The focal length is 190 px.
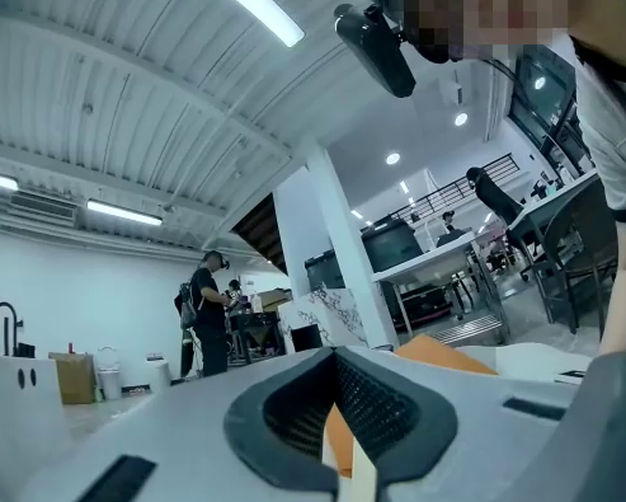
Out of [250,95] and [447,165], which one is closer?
[250,95]

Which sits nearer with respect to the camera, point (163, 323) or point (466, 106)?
point (163, 323)

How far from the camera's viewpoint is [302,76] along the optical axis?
65.77 inches

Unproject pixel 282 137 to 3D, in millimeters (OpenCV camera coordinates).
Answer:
(-432, -1535, 2393)

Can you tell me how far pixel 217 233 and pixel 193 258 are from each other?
3.682 feet

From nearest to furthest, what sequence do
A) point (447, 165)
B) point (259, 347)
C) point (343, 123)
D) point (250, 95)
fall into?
point (250, 95), point (343, 123), point (259, 347), point (447, 165)

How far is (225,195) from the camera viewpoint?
10.235ft

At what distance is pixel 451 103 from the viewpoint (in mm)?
4261

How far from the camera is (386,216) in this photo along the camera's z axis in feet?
23.92

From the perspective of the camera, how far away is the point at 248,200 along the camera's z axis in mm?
3021

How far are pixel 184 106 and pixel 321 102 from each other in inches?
62.37

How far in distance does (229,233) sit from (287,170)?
1.92 m

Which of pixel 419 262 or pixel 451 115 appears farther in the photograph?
pixel 451 115

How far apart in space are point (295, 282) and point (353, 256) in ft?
3.10

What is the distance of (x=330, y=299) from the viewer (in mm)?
1329

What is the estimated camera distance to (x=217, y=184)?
286.8 cm

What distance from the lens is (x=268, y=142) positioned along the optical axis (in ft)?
7.22

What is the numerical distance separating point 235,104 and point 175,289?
3.65 m

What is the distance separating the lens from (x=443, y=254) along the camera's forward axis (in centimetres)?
99.6

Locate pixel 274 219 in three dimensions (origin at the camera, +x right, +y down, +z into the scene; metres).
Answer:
(-0.727, -0.604, 3.607)

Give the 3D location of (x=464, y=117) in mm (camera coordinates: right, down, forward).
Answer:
(5119, -4699, 4675)

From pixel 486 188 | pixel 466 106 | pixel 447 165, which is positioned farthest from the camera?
pixel 447 165

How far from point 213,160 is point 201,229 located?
71.95 inches
